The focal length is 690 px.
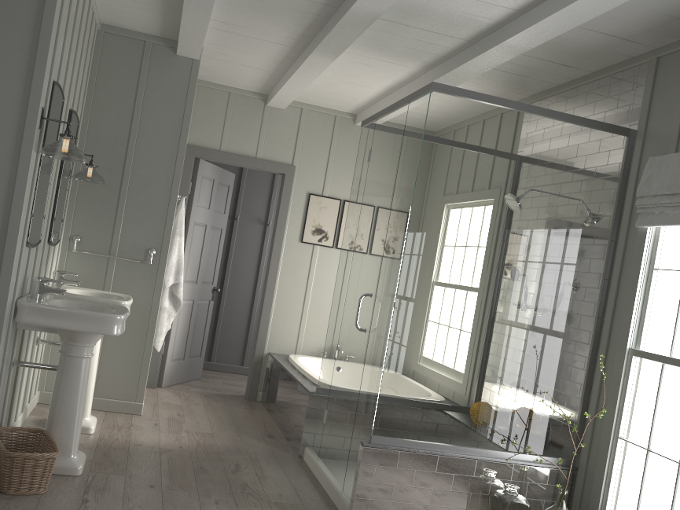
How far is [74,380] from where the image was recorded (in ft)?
11.9

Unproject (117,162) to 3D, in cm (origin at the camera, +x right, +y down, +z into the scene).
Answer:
(-163, -68, 501)

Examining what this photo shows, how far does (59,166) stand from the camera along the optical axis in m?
4.11

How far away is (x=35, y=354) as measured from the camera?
4.50m

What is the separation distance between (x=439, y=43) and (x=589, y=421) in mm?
2343

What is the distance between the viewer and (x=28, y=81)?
3218 mm

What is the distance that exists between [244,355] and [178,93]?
340 cm

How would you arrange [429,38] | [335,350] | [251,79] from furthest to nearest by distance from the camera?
[251,79]
[335,350]
[429,38]

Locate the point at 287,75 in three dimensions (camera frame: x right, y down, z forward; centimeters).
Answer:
(-41, -140, 541)

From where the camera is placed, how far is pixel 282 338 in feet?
21.0

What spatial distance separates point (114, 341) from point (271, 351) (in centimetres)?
172

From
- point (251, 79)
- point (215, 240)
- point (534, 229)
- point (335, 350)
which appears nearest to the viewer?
point (534, 229)

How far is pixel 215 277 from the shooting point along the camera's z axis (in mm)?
6896

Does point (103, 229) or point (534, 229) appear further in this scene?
point (103, 229)

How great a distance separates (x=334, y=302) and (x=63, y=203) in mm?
1926

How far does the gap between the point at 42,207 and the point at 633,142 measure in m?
3.26

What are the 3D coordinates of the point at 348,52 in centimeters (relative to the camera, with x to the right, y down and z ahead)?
(6, -137, 475)

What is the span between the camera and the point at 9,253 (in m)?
3.20

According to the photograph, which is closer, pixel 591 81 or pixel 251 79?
pixel 591 81

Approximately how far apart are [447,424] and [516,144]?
154cm

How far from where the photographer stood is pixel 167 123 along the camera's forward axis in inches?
201

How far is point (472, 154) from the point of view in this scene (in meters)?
3.73

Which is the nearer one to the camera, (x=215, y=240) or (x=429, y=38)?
(x=429, y=38)
